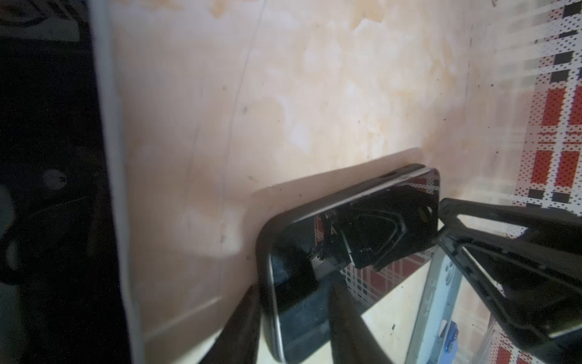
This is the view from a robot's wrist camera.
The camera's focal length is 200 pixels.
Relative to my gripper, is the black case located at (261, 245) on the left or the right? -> left
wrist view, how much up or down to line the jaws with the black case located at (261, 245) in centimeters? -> 2 up
